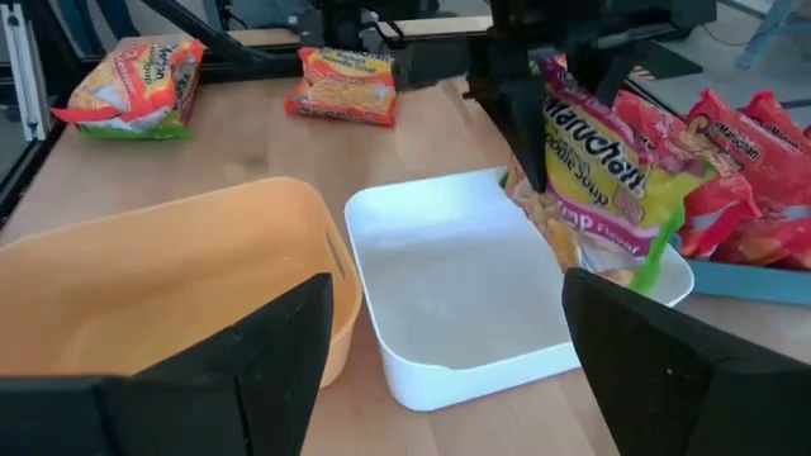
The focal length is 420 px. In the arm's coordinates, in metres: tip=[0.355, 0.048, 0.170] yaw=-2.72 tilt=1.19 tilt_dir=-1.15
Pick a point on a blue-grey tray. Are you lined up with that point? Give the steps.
Blue-grey tray: pixel (748, 275)
Where the gripper would land if lowered straight down: below the picture
Error right in the picture ~ 0.243 m
Error up in the picture ~ 0.133 m
Picture right, in the arm's axes = (cos(yaw), sin(yaw)) = (cos(-2.72), sin(-2.72)) = (-0.912, -0.409)
Picture up, in the arm's axes = (-sin(yaw), cos(yaw)) = (0.409, -0.912)
Move = error right * picture right + error up * picture up = 0.243 * (-0.912, -0.409) + 0.133 * (0.409, -0.912) = (-0.167, -0.221) m
New position = tip + move = (0.355, 0.048) + (-0.167, -0.221) = (0.188, -0.173) m
Distance to move = sqrt((-0.167)**2 + (-0.221)**2) = 0.277 m
Lined up (within 0.02 m)? 0.277 >= 0.02, so no
